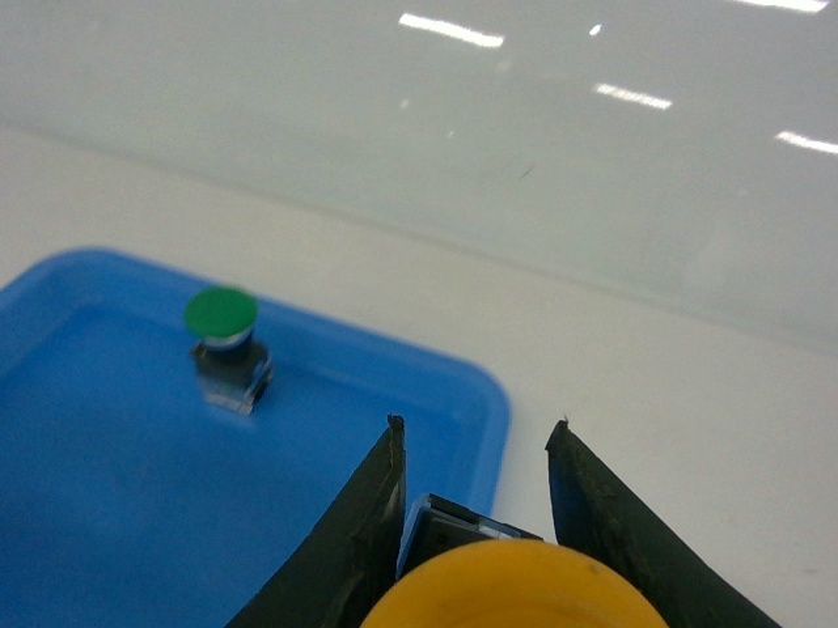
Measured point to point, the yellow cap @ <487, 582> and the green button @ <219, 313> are 250 millimeters apart.
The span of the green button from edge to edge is 37 millimeters.
